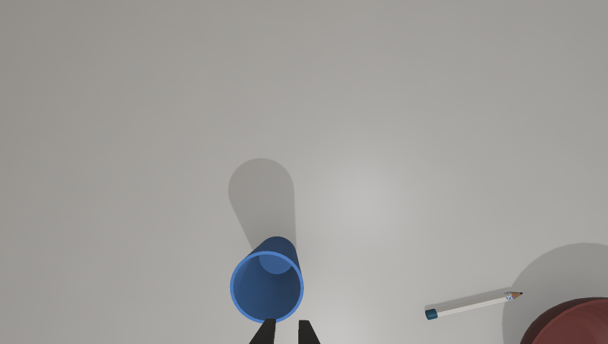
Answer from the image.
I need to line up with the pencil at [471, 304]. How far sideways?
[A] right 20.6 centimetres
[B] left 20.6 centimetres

[A] right 20.6 centimetres

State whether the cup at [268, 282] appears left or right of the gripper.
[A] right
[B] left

[B] left

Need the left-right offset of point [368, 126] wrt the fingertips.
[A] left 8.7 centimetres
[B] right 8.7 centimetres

[B] right 8.7 centimetres

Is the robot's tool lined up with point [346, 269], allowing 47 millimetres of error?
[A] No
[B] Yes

[A] No

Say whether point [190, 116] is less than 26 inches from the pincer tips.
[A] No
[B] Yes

[B] Yes

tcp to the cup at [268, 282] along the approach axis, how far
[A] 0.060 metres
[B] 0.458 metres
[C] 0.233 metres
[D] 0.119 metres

[C] 0.233 metres

